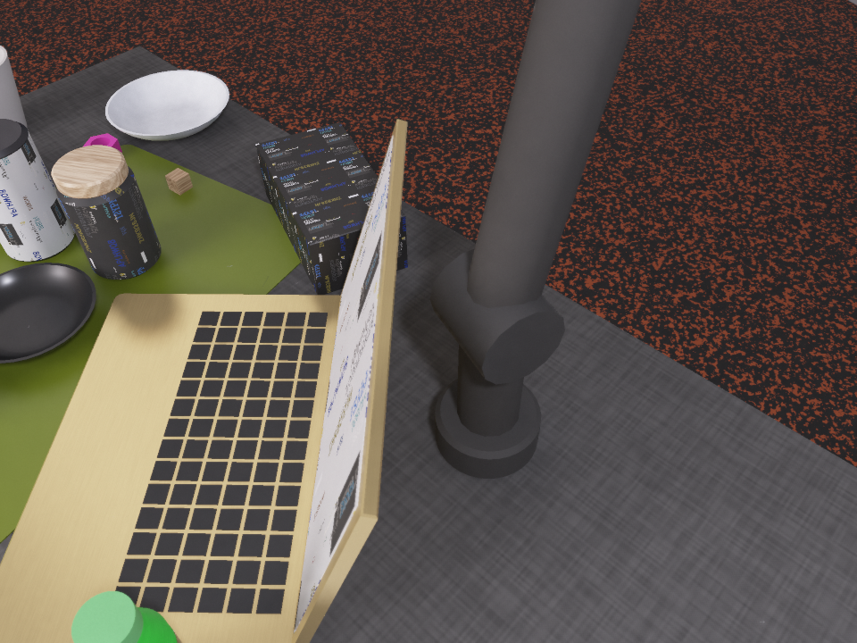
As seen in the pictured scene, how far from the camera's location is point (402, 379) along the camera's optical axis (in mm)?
618

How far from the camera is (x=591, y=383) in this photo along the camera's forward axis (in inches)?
24.12

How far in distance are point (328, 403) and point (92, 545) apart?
187 millimetres

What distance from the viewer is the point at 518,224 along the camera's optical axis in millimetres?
402

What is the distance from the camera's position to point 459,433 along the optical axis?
0.540m

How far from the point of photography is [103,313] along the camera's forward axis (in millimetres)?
672

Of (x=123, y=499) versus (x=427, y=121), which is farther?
(x=427, y=121)

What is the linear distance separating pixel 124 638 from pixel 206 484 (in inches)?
7.34

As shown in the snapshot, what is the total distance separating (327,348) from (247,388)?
73 mm

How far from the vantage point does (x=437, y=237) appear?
737 mm

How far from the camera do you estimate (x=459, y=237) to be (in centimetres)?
73.6

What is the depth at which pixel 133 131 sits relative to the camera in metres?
0.849

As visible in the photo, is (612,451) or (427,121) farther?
(427,121)

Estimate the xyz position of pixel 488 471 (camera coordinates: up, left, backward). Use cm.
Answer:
(-10.9, -4.4, -54.1)

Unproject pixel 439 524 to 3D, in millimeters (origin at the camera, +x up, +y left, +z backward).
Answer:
(-145, -8, -530)

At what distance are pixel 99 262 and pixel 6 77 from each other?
30.2 cm

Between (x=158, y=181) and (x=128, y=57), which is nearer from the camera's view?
(x=158, y=181)
